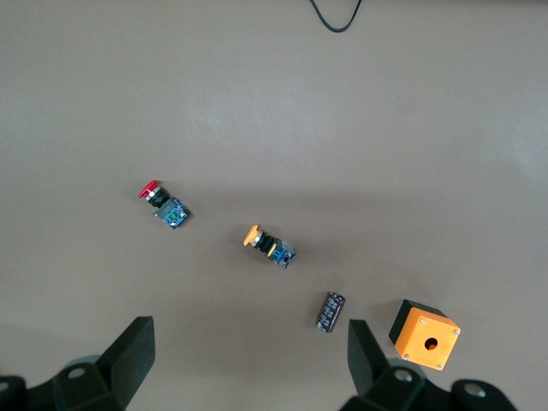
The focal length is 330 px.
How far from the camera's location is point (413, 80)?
0.52 meters

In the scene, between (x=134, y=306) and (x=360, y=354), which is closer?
(x=360, y=354)

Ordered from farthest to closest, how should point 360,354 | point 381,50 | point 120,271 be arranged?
point 120,271, point 381,50, point 360,354

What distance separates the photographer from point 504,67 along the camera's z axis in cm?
51.4

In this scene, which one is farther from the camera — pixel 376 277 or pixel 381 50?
pixel 376 277

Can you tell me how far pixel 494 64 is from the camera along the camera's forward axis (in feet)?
1.68

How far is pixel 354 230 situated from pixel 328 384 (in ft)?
0.96

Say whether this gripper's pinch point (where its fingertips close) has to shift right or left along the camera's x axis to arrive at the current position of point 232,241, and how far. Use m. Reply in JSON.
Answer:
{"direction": "left", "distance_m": 0.062}

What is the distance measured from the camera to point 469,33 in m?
0.51

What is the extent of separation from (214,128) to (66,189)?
0.26m

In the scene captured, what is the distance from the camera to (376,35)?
0.50 m

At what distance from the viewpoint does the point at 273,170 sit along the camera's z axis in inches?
21.06

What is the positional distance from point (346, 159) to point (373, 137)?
56 mm

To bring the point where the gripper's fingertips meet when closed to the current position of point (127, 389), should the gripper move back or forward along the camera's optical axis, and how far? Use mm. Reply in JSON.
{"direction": "back", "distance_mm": 41}

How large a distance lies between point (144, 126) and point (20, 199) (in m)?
0.24

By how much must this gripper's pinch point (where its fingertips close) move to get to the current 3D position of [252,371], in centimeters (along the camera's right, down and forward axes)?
(-3.3, 23.8, 43.3)

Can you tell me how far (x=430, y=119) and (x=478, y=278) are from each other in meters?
0.29

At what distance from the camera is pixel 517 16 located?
50.2 centimetres

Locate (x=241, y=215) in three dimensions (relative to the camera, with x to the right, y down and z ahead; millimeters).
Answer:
(-56, 14, 547)

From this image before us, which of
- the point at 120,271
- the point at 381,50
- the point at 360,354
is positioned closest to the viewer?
the point at 360,354

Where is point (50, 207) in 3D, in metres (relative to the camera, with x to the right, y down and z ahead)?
(-0.371, 0.001, 0.538)

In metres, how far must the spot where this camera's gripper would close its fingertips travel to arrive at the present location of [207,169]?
0.40

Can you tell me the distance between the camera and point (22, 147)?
0.52 meters

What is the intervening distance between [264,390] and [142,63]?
59.5cm

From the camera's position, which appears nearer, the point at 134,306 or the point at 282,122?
the point at 282,122

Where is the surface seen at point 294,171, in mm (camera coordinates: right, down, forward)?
(29, -57, 536)

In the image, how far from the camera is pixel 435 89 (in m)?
0.52
